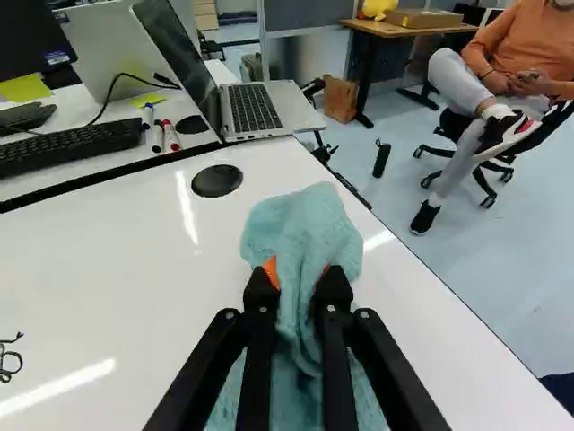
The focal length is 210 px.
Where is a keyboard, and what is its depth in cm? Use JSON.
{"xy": [67, 145], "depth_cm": 40.0}
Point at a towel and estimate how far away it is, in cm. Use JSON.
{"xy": [313, 224], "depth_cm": 13.6}
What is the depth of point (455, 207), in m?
1.42
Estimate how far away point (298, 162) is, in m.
0.41
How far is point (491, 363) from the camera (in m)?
0.20
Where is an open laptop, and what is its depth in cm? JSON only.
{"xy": [256, 109], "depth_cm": 52.4}
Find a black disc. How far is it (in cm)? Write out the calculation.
Position in the image: (217, 181)
Opposite edges: (191, 181), (241, 181)
Size in the image = 241 − 191 = 50 px
Actual size ≈ 8.9 cm
Depth = focal length × actual size ÷ size in the image = 210 × 8.9 ÷ 50 = 37.4 cm
